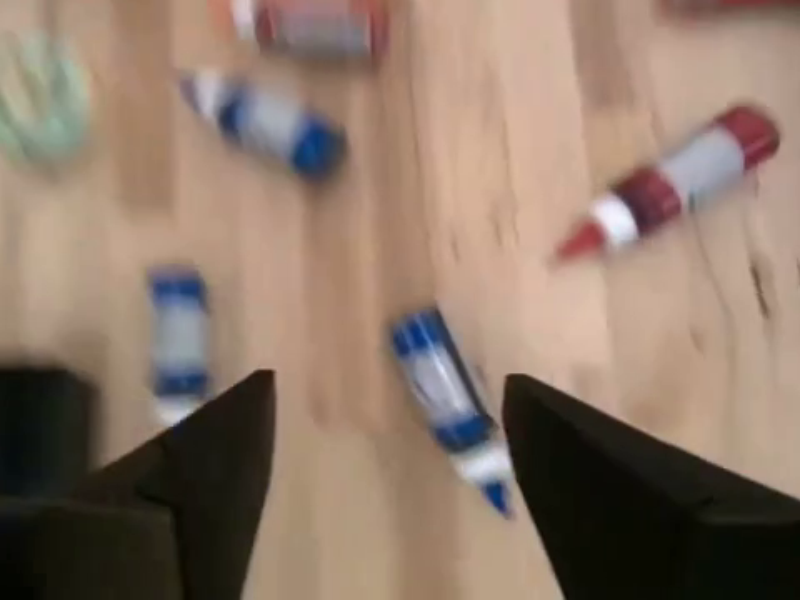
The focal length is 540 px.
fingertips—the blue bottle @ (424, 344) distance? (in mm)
184 mm
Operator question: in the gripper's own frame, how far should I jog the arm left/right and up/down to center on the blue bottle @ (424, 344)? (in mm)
right by 34 mm, down by 66 mm
